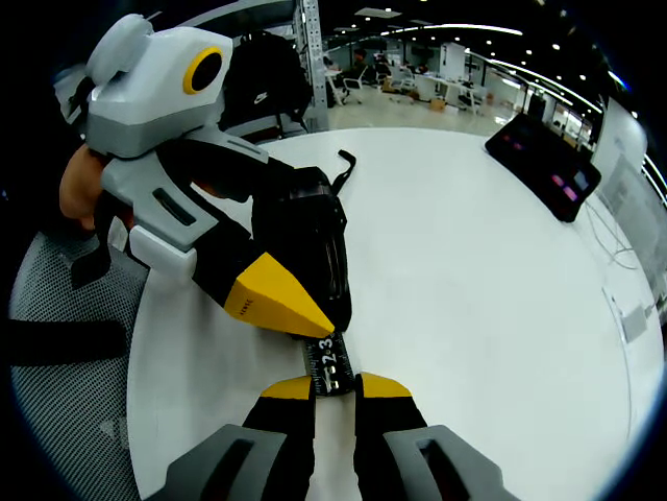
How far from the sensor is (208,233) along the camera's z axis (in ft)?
0.290

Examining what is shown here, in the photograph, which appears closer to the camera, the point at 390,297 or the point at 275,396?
the point at 275,396

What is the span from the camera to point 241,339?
149 mm

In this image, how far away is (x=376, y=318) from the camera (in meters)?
0.150

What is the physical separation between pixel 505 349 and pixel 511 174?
31.1 centimetres

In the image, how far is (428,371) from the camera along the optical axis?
0.123 meters

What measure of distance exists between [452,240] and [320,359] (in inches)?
6.10

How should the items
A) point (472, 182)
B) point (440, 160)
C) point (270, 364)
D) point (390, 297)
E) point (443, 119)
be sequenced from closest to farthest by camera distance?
point (270, 364) → point (390, 297) → point (472, 182) → point (440, 160) → point (443, 119)

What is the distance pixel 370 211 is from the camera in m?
0.213

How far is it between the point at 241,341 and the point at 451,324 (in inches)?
6.08

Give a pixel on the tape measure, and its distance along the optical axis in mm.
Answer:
(303,239), 113 mm

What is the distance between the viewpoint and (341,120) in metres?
2.270

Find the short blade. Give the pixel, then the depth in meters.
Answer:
(326, 360), 0.112 meters

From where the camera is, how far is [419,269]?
0.169 meters

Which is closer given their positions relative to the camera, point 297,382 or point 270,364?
point 297,382

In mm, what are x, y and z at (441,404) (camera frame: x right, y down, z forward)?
(68, 87, 108)

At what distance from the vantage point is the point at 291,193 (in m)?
0.120

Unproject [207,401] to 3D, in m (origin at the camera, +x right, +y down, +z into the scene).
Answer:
(-0.092, 0.098, 0.119)

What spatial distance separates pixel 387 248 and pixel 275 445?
0.165 m
